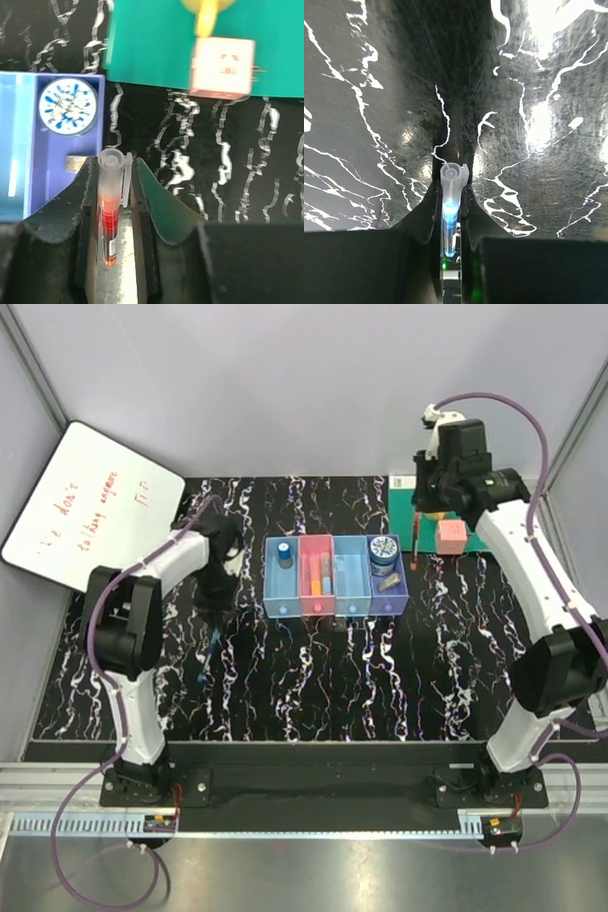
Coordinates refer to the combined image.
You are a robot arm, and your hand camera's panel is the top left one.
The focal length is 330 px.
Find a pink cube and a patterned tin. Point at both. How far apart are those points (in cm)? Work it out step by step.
Pink cube: pixel (223, 68), depth ≈ 35.3 cm
Patterned tin: pixel (69, 103), depth ≈ 34.9 cm
Gap across the image ≈ 17.0 cm
Depth gap = 35.3 − 34.9 = 0.4 cm
Straight-line distance = √(gap across the image² + depth gap²) = √(17.0² + 0.4²) = 17.0 cm
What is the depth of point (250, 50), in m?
0.35
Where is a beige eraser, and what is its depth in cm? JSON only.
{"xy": [73, 164], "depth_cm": 39.4}
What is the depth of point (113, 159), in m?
0.13
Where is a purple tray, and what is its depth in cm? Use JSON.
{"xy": [49, 171], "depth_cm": 41.4}
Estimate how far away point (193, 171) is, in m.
0.41
